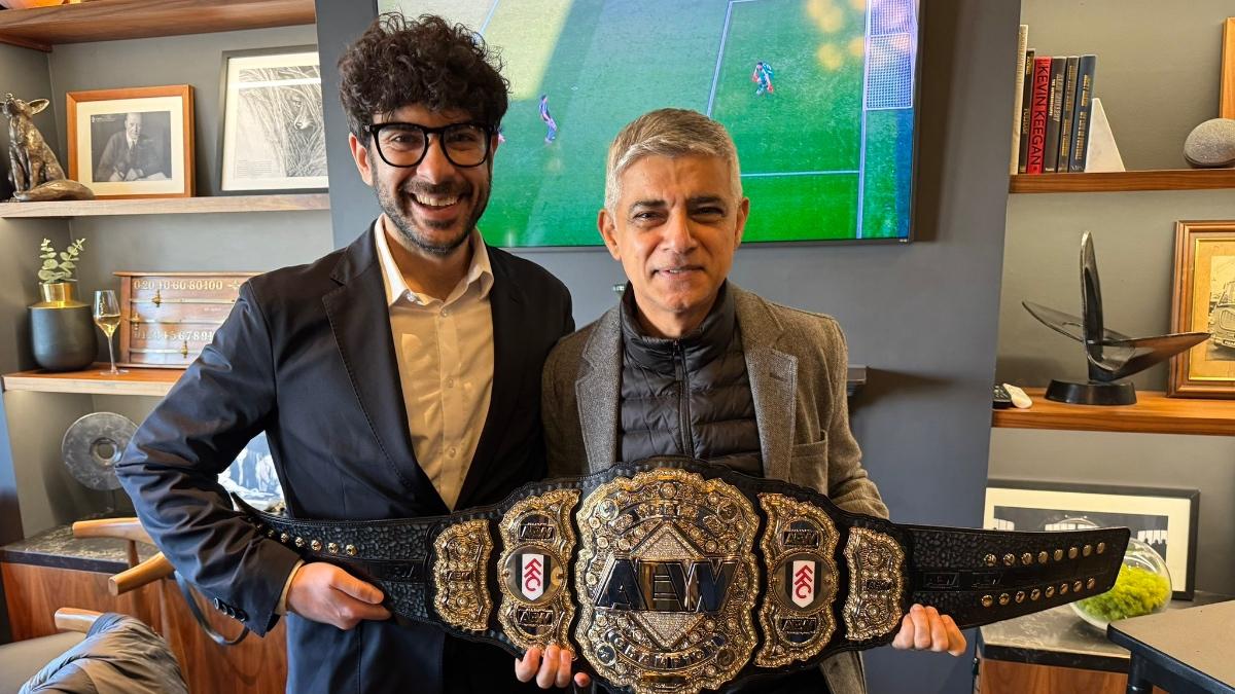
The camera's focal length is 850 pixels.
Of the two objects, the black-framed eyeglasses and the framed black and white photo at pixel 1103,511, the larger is the framed black and white photo.
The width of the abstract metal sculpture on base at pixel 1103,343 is twenty-nine centimetres.
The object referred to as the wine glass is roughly eighteen centimetres long.
